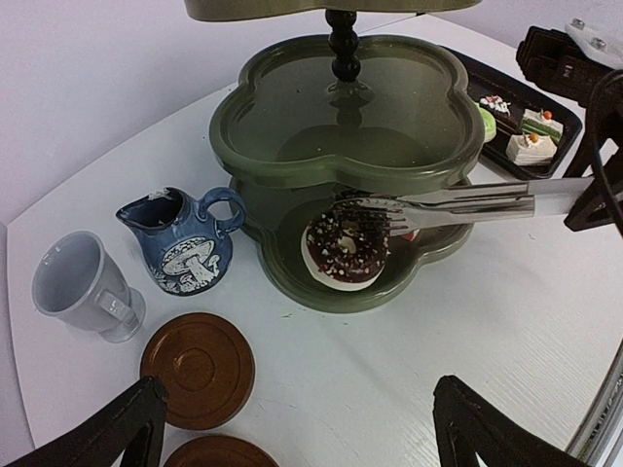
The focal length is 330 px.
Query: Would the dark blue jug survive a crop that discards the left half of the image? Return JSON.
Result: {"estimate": "no"}
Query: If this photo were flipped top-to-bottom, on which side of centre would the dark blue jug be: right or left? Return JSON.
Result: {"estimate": "left"}
